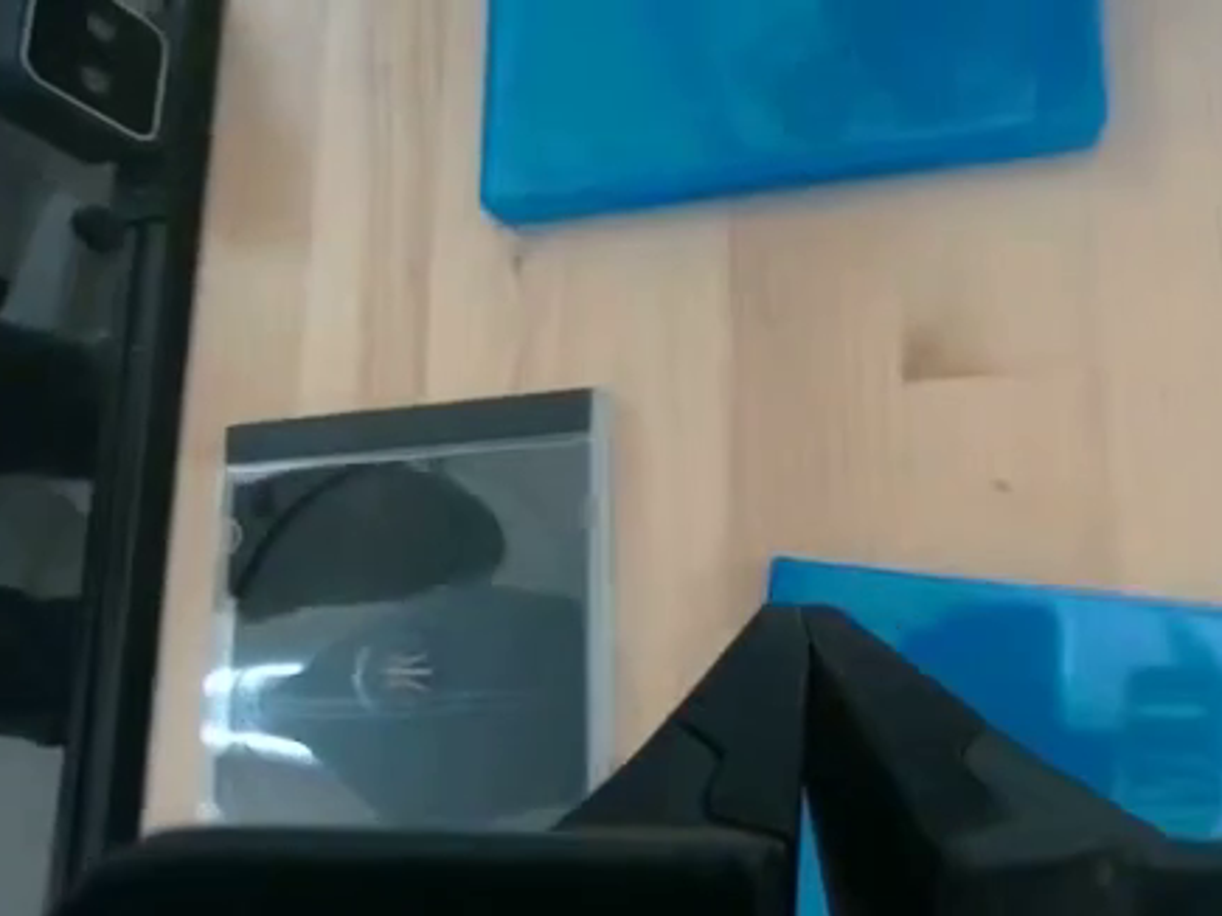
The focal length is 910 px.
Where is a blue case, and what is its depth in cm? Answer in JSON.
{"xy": [664, 99], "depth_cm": 25.2}
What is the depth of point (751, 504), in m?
0.239
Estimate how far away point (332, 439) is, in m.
0.273
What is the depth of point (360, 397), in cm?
28.0
